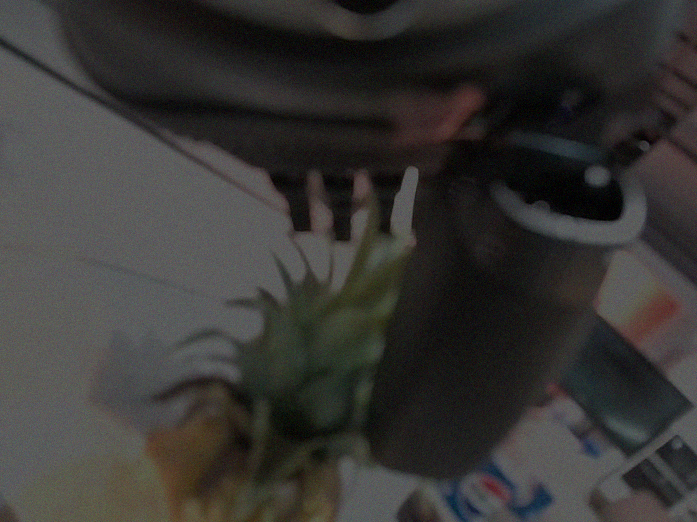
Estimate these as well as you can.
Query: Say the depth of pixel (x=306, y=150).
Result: 0.062 m
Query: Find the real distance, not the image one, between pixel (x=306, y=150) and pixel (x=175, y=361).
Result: 0.285 m
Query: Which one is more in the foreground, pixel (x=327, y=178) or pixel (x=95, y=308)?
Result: pixel (x=327, y=178)
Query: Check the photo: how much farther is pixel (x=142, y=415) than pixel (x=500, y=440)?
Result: 0.145 m
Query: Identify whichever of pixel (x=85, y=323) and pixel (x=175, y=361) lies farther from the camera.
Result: pixel (x=175, y=361)
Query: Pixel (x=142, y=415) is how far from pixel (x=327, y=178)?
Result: 0.227 m
